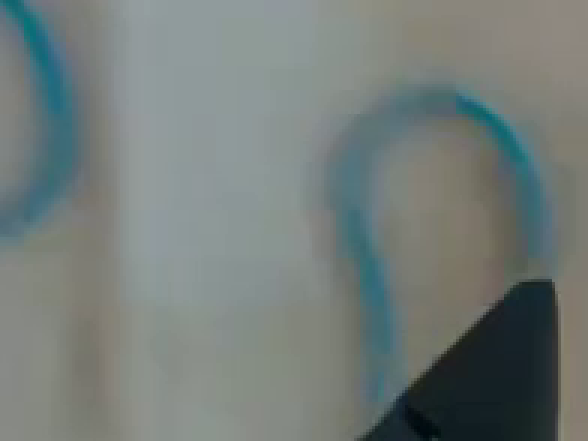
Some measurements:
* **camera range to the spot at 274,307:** 6 in
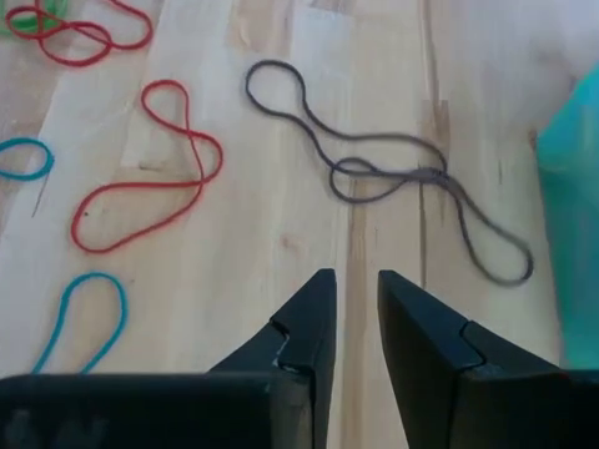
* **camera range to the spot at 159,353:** 8 in
